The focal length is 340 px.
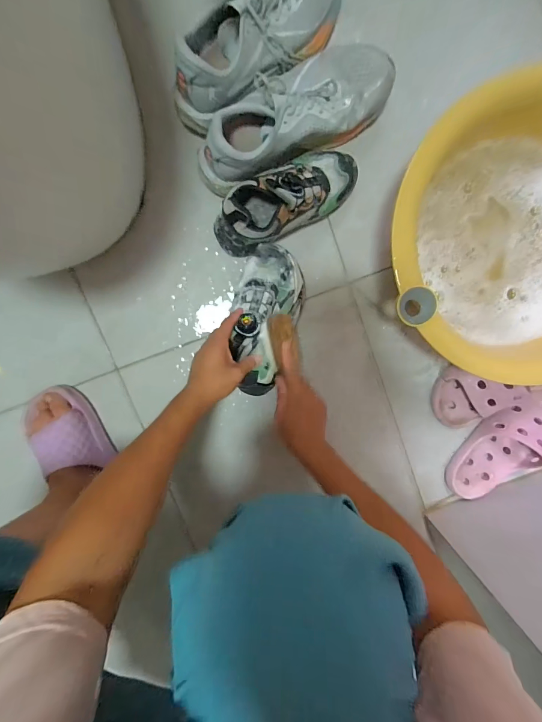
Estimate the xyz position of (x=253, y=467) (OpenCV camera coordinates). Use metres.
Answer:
(-0.029, 0.182, 0.574)

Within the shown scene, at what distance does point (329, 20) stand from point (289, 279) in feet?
1.173

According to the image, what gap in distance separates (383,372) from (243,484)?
0.301 meters

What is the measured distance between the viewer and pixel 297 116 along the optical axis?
42.3 centimetres

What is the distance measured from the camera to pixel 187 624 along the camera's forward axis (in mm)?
210

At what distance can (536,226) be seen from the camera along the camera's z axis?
472mm

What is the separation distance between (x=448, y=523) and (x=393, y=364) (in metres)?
0.293

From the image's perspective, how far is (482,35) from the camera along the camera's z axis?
0.490m

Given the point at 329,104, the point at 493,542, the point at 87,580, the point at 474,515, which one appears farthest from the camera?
the point at 474,515

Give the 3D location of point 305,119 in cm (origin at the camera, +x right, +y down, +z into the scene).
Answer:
(4.4, -31.1, 43.1)

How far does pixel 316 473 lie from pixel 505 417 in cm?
34.9

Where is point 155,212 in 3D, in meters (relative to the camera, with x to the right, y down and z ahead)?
(-0.177, -0.227, 0.514)

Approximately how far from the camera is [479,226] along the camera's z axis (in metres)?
0.476

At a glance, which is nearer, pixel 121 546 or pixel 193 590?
pixel 193 590

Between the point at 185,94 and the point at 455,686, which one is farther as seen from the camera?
the point at 185,94

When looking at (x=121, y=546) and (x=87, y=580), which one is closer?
(x=87, y=580)

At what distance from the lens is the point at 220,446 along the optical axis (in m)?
0.559

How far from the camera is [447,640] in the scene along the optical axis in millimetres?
270

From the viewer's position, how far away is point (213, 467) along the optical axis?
558mm

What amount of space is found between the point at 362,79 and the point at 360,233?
19.2 centimetres

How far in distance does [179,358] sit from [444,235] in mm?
434

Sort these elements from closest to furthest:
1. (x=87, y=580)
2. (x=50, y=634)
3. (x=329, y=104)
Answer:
(x=50, y=634) < (x=87, y=580) < (x=329, y=104)

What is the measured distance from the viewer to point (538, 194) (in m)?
0.465
